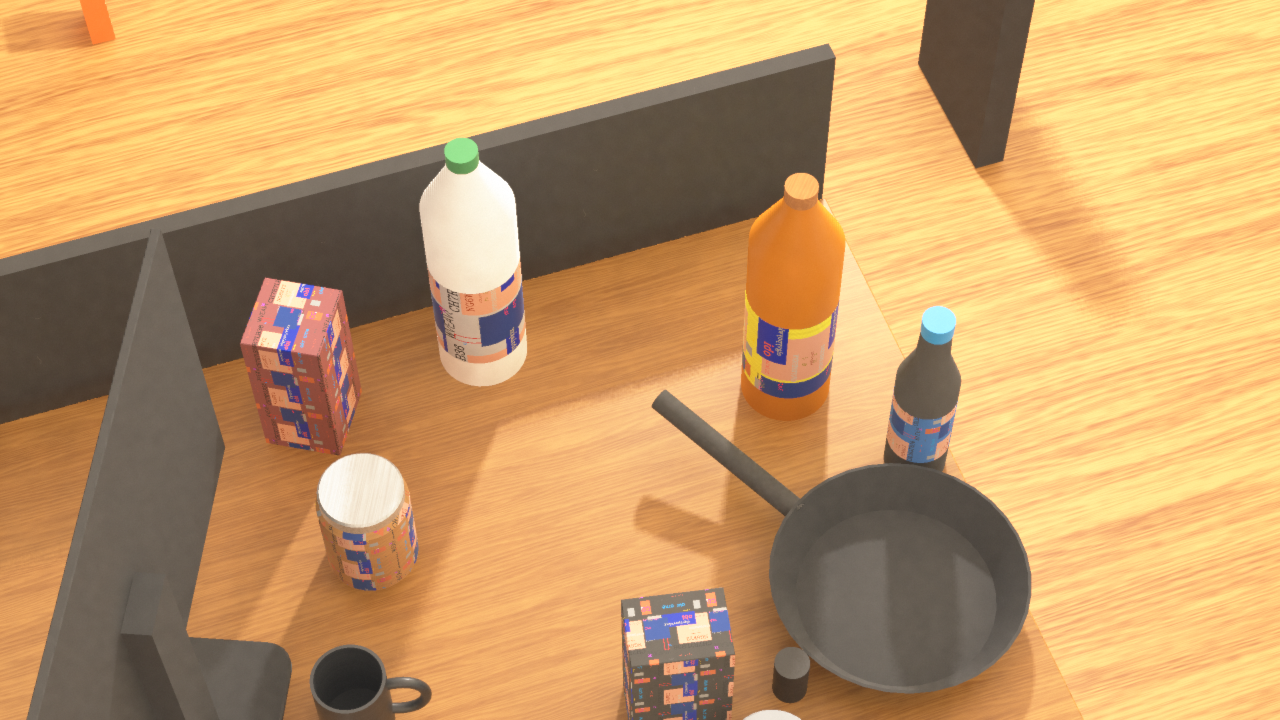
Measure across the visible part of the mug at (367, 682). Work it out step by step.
Physical size ≈ 10.2 cm
Endpoints: (310, 682), (424, 682)
Size in pixels = 424 − 310 = 114 px
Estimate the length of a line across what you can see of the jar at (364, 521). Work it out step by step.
Physical size ≈ 8.2 cm
Endpoints: (321, 530), (412, 513)
Size in pixels = √((412 − 321)² + (530 − 513)²) = 93 px
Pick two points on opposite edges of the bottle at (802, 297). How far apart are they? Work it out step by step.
Physical size ≈ 8.5 cm
Endpoints: (746, 291), (838, 301)
Size in pixels = √((838 − 746)² + (301 − 291)²) = 93 px
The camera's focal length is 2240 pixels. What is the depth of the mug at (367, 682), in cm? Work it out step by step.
Depth = focal length × physical size ÷ size in pixels = 2240 × 10.2 ÷ 114 = 200.4 cm
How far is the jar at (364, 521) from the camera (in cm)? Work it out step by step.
Depth = focal length × physical size ÷ size in pixels = 2240 × 8.2 ÷ 93 = 197.5 cm
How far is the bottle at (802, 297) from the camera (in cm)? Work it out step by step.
Depth = focal length × physical size ÷ size in pixels = 2240 × 8.5 ÷ 93 = 204.7 cm
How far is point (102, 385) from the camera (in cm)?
225.9
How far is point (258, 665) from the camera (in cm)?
204.1
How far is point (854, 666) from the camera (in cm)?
204.3
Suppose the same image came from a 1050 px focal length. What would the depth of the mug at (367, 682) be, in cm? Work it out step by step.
Depth = focal length × physical size ÷ size in pixels = 1050 × 10.2 ÷ 114 = 93.9 cm
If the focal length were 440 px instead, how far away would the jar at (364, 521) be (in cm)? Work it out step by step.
Depth = focal length × physical size ÷ size in pixels = 440 × 8.2 ÷ 93 = 38.8 cm
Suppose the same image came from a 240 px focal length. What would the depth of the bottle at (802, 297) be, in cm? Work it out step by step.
Depth = focal length × physical size ÷ size in pixels = 240 × 8.5 ÷ 93 = 21.9 cm
